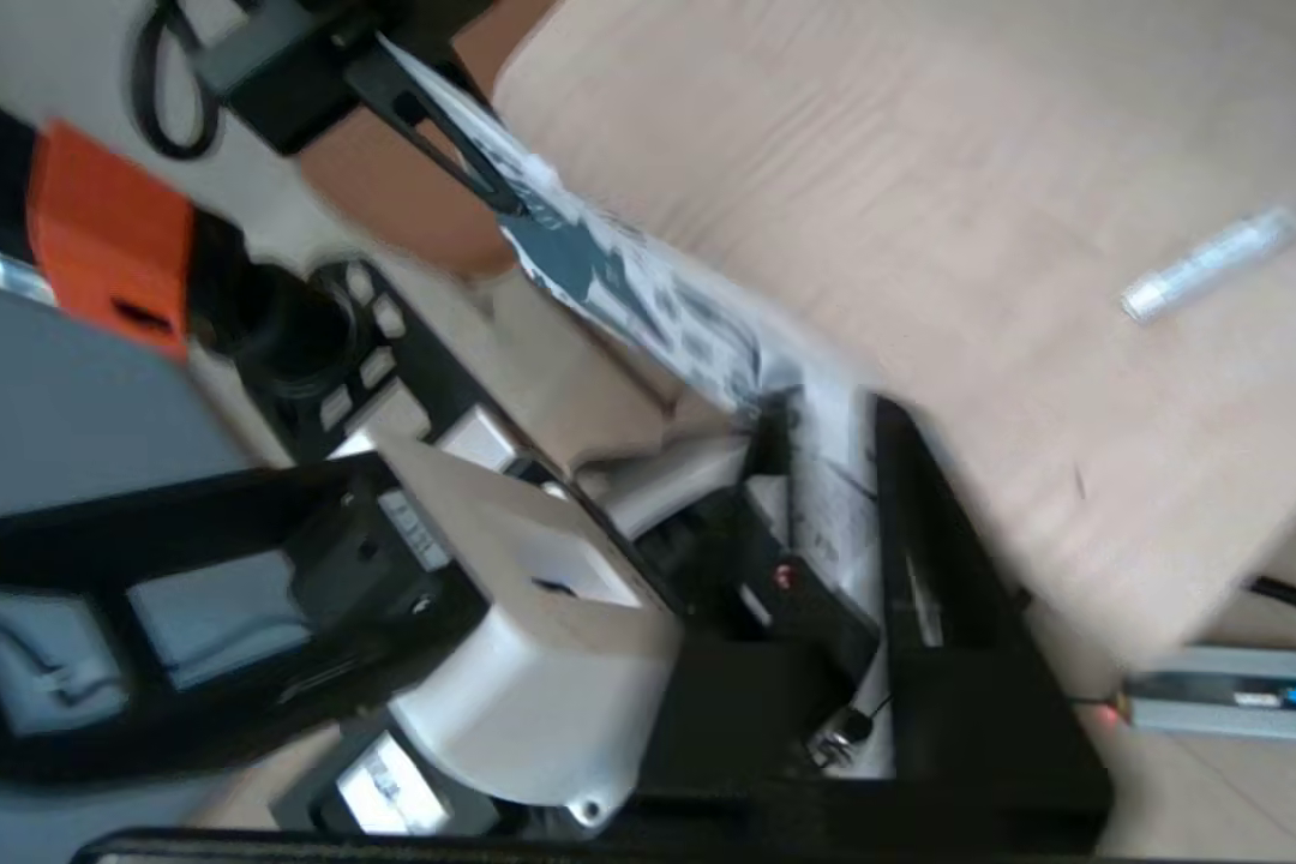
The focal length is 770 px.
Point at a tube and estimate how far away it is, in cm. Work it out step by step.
Position in the image: (1205, 265)
Endpoints: (1123, 309), (1289, 219)
Span in pixels = √((1289 - 1123)² + (309 - 219)²) = 189 px
Real span ≈ 8.2 cm
Depth = focal length · real span / span in pixels = 770 · 8.2 / 189 = 33.4 cm
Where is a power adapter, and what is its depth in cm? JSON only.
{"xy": [1231, 709], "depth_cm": 94.4}
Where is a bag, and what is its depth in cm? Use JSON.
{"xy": [618, 277], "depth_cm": 26.1}
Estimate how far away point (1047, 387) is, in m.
0.347
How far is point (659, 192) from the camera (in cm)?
43.3
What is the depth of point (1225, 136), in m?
0.348
